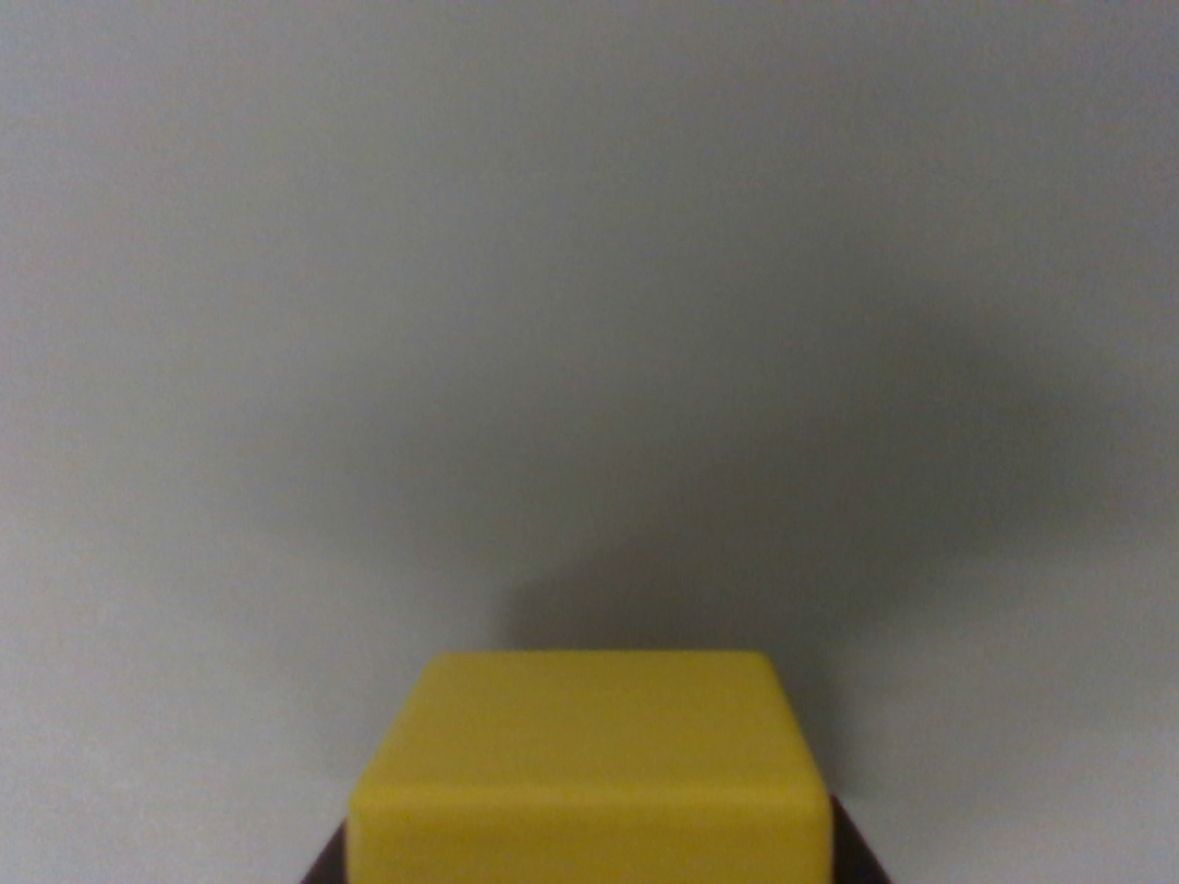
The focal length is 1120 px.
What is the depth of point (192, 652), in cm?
16.0
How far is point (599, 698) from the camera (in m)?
0.123
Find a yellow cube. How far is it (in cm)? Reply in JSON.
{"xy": [535, 765], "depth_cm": 10.5}
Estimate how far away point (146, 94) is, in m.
0.149
